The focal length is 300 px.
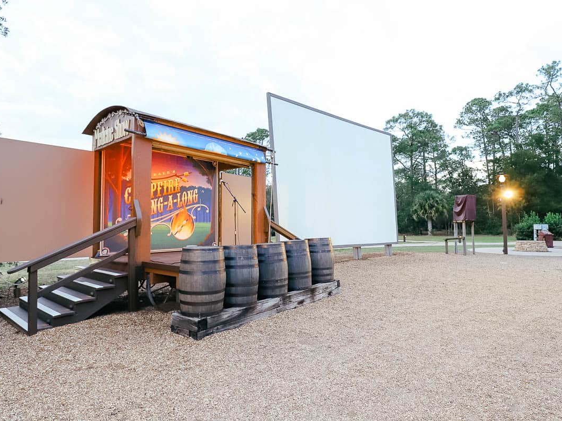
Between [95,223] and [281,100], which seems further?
[281,100]

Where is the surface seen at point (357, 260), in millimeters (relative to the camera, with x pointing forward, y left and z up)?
(9058, -2335, -1531)

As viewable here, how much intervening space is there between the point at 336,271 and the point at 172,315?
459 cm

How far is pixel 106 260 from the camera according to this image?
11.5 ft

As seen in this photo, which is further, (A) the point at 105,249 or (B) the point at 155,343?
(A) the point at 105,249

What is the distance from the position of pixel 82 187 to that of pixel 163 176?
126 cm

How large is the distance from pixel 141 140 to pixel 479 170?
35.5 m

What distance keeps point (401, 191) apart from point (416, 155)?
16.6 ft

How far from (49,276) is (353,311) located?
6.17 metres

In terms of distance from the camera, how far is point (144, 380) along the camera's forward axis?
6.75ft

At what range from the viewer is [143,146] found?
386 cm

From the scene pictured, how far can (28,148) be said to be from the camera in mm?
4244

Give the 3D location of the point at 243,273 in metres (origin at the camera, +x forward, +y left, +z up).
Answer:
(3.19, 0.41, -0.69)

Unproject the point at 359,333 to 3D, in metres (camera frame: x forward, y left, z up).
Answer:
(3.02, -0.79, -1.25)

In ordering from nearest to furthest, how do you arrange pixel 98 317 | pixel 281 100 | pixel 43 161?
pixel 98 317
pixel 43 161
pixel 281 100

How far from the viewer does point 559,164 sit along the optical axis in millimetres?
25973

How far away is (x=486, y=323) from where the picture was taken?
3292 mm

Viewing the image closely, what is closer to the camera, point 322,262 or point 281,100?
point 322,262

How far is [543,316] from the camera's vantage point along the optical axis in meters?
3.58

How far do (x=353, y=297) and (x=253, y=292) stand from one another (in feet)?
6.27

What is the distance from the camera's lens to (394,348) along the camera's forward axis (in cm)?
263

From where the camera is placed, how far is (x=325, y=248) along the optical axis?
452 centimetres

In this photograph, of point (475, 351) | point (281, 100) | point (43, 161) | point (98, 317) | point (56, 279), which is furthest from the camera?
point (281, 100)
